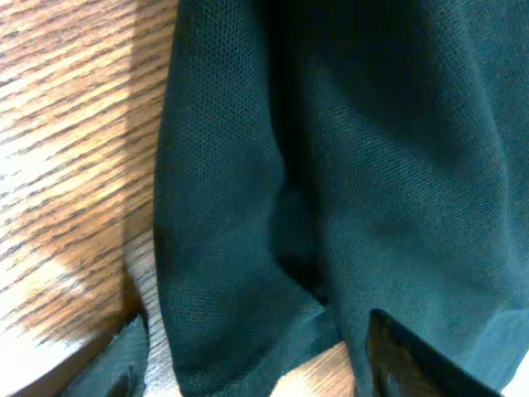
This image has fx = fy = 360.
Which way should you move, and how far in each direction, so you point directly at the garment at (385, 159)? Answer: About 0.033 m to the right and 0.041 m up.
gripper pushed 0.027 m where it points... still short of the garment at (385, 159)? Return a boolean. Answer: false
